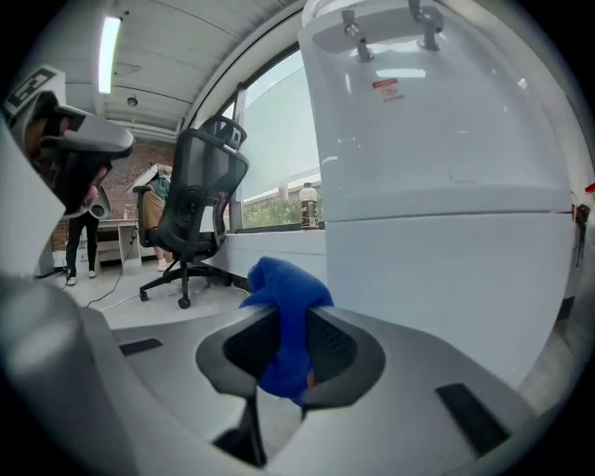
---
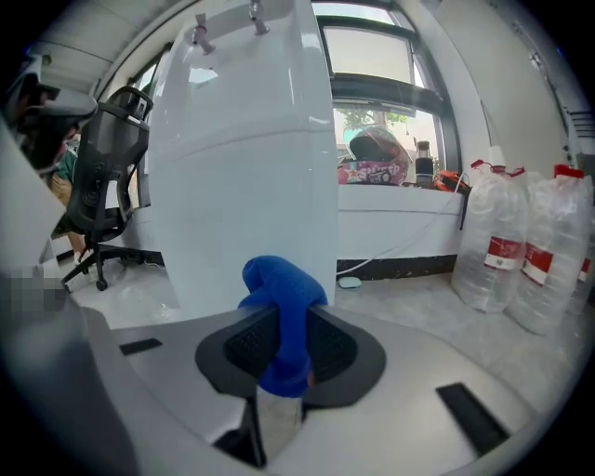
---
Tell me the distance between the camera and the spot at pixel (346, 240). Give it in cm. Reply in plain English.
In this image, the depth of the spot at pixel (346, 240) is roughly 52.2 cm.
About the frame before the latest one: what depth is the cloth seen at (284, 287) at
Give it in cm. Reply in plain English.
The depth of the cloth seen at (284, 287) is 10.0 cm.
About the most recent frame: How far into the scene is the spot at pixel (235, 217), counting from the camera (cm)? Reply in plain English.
The spot at pixel (235, 217) sits 15.8 cm from the camera.
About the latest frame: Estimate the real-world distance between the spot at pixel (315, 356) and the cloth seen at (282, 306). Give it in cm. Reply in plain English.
From the spot at pixel (315, 356) to the cloth seen at (282, 306) it is 4.8 cm.
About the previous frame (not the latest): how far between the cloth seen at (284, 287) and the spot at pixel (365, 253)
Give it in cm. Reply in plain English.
A string stretched from the cloth seen at (284, 287) to the spot at pixel (365, 253) would measure 7.7 cm.
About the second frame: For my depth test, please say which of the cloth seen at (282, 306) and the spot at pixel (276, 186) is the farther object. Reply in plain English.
Between the cloth seen at (282, 306) and the spot at pixel (276, 186), the object deeper in the scene is the spot at pixel (276, 186).
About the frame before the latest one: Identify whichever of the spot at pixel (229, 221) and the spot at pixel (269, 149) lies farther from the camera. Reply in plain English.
Between the spot at pixel (229, 221) and the spot at pixel (269, 149), the object deeper in the scene is the spot at pixel (229, 221).
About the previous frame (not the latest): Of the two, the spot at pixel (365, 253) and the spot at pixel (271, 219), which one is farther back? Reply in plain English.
Measured from the camera, the farther of the spot at pixel (365, 253) and the spot at pixel (271, 219) is the spot at pixel (271, 219).
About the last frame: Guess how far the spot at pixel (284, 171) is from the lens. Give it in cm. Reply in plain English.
Seen from the camera, the spot at pixel (284, 171) lies at a depth of 14.1 cm.
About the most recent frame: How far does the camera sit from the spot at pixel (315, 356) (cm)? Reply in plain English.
The estimated depth of the spot at pixel (315, 356) from the camera is 8.7 cm.
